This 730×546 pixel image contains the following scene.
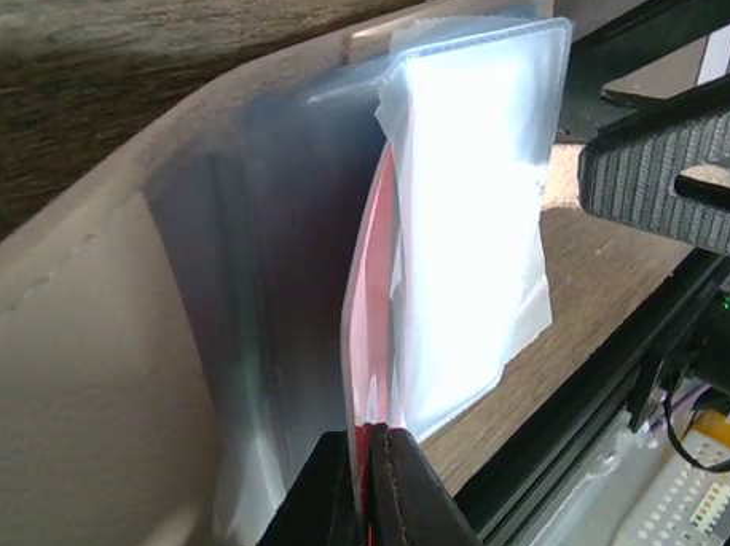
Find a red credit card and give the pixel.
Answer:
(364, 330)

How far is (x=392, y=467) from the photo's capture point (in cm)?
7.8

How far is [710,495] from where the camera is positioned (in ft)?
2.253

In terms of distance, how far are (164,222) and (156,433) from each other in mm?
31

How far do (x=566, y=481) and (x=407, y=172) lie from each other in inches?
11.67

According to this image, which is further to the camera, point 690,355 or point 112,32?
point 690,355

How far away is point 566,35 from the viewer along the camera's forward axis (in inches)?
4.31

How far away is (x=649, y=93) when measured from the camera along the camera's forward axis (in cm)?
19.8

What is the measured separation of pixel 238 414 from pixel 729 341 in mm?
413

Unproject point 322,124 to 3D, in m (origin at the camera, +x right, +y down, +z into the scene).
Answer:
(-0.006, -0.021, 0.089)

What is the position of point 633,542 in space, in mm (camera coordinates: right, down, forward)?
(275, 276, 652)

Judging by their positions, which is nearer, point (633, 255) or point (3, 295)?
point (3, 295)

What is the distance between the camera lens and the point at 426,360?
0.131 meters

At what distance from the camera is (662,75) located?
0.202 m

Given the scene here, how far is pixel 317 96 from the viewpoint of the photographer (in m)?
0.086

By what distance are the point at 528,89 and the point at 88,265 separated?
0.257 feet

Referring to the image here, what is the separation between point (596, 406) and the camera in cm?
33.3

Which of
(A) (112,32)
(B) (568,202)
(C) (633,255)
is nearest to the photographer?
(A) (112,32)
